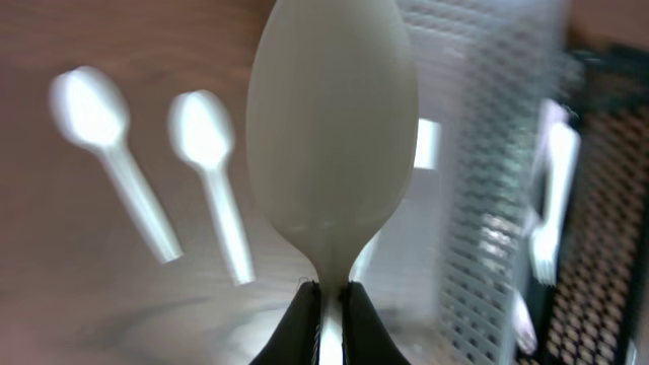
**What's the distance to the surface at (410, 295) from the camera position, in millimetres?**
The depth is 322 mm.

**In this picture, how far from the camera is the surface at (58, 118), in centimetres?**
Estimated at 25.5 cm.

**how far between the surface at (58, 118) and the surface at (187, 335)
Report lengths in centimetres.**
I get 20.6 cm.

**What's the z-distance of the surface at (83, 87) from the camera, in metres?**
0.256 m, roughly.

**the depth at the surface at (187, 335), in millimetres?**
Looks like 286 mm.

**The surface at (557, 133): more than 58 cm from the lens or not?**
no

